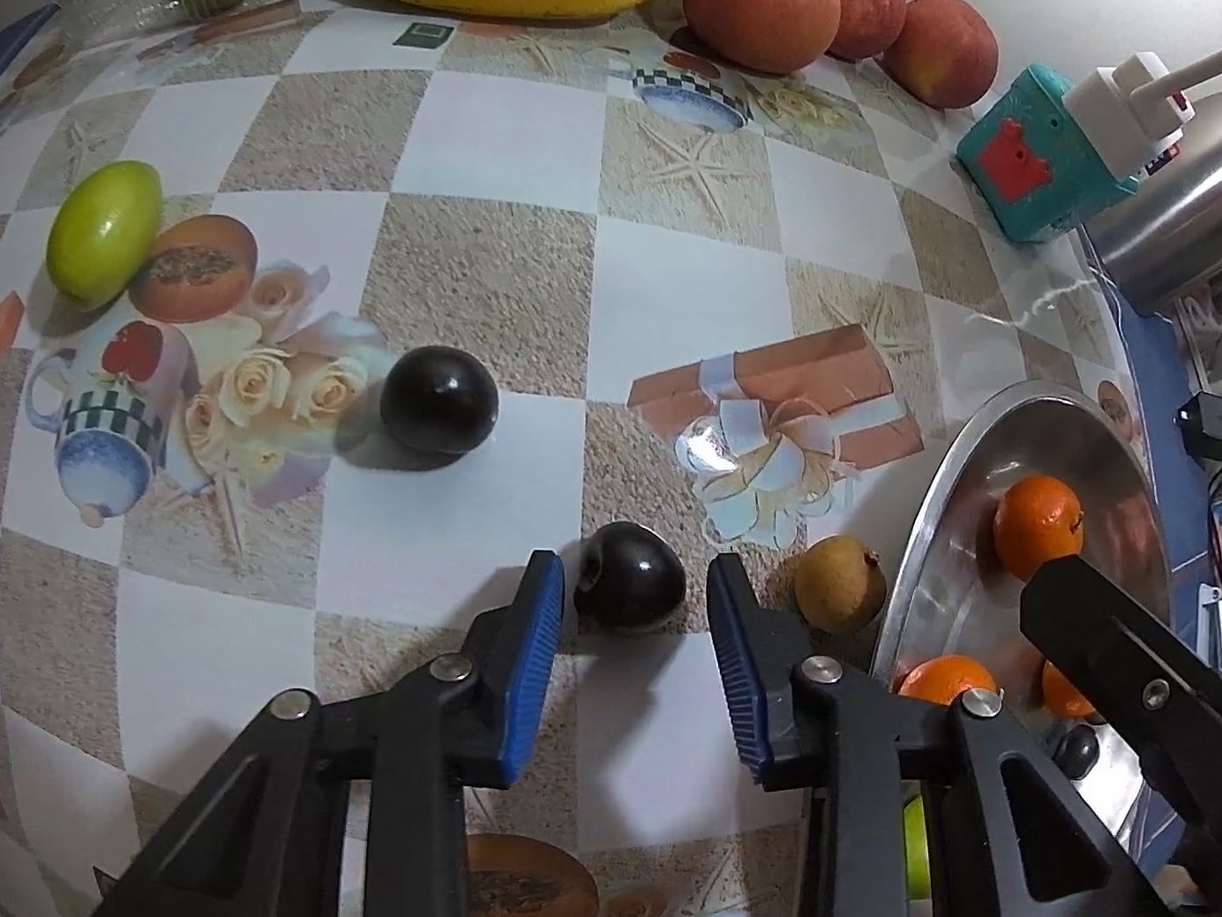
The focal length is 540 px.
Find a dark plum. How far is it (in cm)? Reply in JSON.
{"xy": [627, 576], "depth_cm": 11.5}
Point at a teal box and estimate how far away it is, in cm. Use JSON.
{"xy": [1036, 154], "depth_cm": 19.8}
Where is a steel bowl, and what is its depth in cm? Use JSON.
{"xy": [921, 534], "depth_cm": 12.4}
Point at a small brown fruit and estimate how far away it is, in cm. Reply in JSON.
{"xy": [840, 583], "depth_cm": 12.7}
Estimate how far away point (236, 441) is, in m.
0.117
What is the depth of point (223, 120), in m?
0.138
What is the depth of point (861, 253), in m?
0.191
